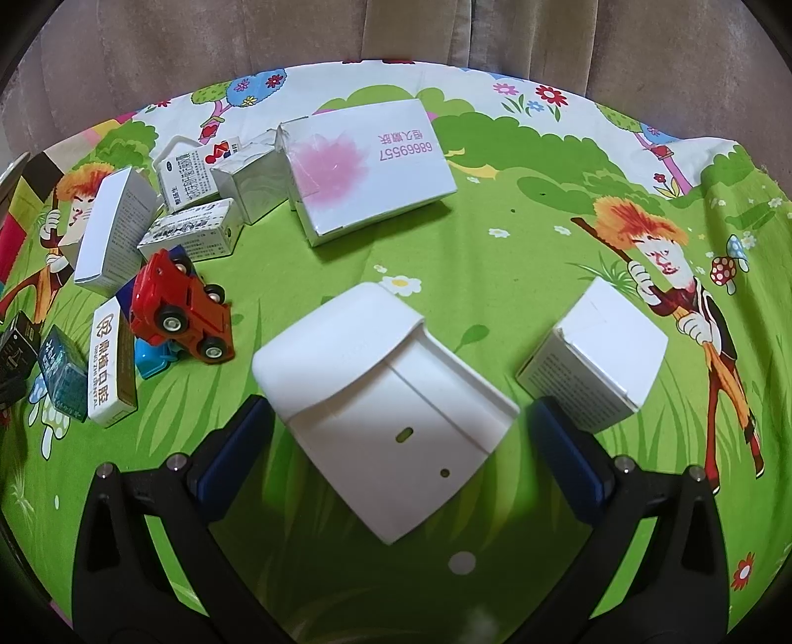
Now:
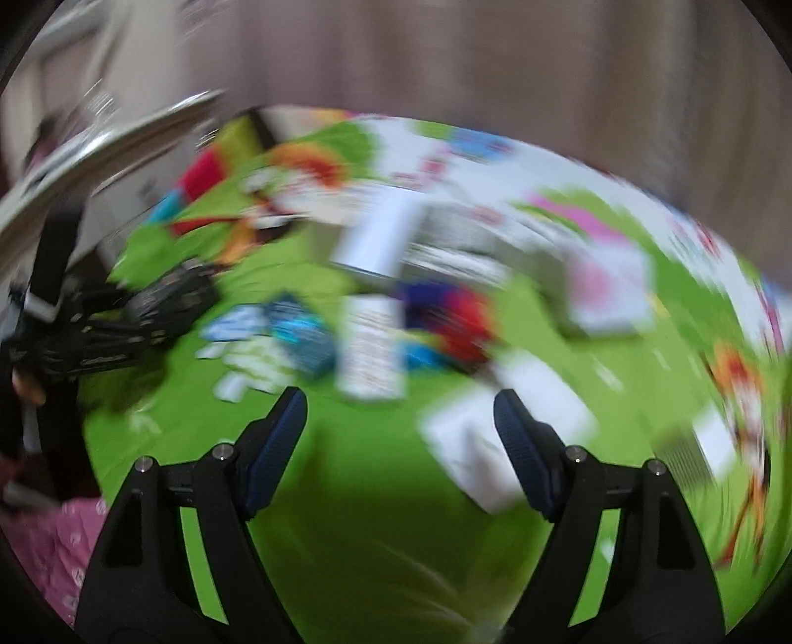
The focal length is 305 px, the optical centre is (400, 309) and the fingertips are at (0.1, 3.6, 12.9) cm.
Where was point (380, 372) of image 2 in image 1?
[107, 382]
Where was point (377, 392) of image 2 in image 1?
[104, 406]
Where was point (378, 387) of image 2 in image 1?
[106, 400]
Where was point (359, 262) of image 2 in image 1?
[84, 271]
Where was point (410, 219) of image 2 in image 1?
[127, 199]
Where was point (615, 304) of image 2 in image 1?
[365, 178]
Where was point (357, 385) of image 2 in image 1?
[94, 405]
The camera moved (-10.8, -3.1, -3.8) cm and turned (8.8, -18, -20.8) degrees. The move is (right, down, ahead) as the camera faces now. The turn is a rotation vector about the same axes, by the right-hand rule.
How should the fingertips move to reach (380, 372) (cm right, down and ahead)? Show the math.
Match in image 1: (107, 382)
Lens distortion: too large to triangulate
Estimated depth: about 17.3 cm
Right of the camera = (x - centre x) * depth / focal length = (380 - 400) * 17.3 / 305 = -1.1 cm
Down from the camera = (y - centre y) * depth / focal length = (372 - 309) * 17.3 / 305 = 3.6 cm
Offset = (right, down, depth) - fingertips = (-1.1, 3.6, 17.3) - (0.1, 3.6, 12.9) = (-1.2, 0.0, 4.4) cm
Between the fingers? no
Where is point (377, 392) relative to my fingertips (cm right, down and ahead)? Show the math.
Match in image 1: (104, 406)
Lens distortion: too large to triangulate
Estimated depth: about 16.5 cm
Right of the camera = (x - centre x) * depth / focal length = (377 - 400) * 16.5 / 305 = -1.2 cm
Down from the camera = (y - centre y) * depth / focal length = (392 - 309) * 16.5 / 305 = 4.5 cm
Offset = (right, down, depth) - fingertips = (-1.2, 4.5, 16.5) - (0.1, 3.6, 12.9) = (-1.3, 0.9, 3.6) cm
Between the fingers? no
